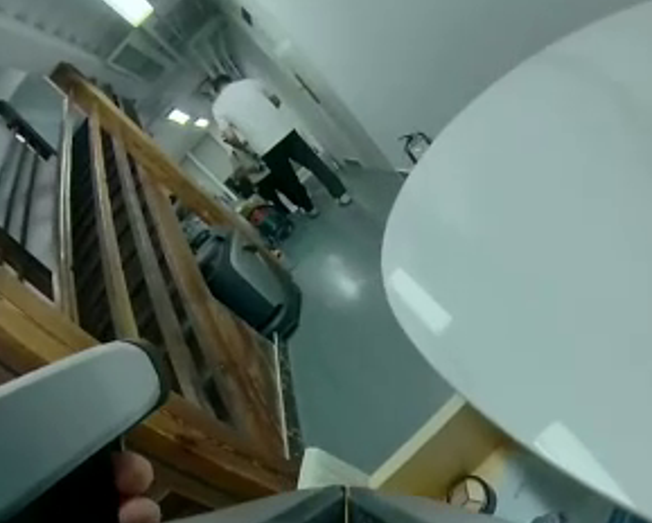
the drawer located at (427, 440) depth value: 0.26 meters
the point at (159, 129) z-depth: 4.11 meters
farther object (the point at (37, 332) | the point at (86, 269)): The point at (86, 269)
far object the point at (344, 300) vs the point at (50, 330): The point at (344, 300)
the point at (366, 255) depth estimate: 2.25 meters
